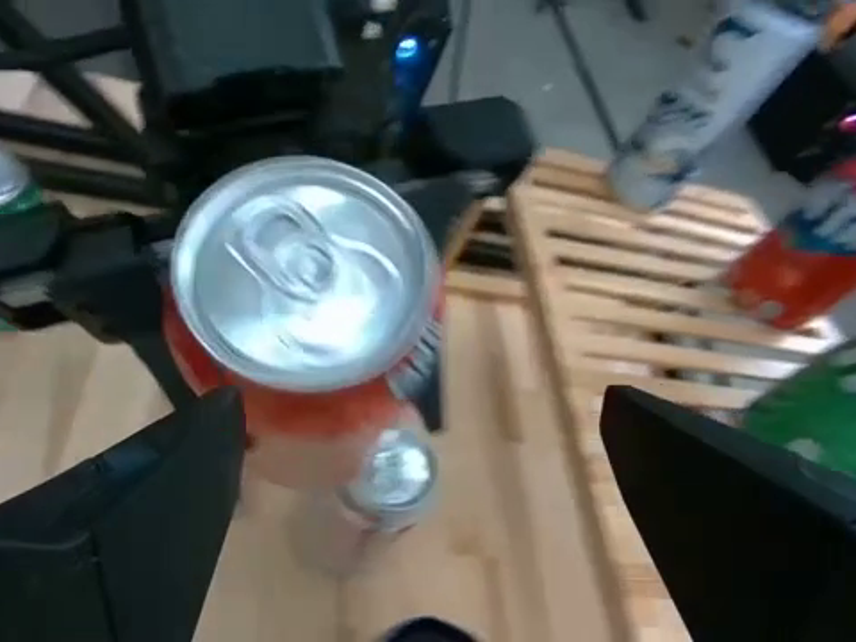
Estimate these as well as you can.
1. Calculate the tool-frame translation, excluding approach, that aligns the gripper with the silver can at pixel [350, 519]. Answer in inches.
Go 1.1 in to the left and 6.0 in down.
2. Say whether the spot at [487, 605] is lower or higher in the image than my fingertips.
The spot at [487, 605] is lower in the image.
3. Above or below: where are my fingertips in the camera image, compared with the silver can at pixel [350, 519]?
In the camera image, the fingertips are above the silver can at pixel [350, 519].
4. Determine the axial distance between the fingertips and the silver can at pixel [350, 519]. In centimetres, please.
Still 15.3 cm.
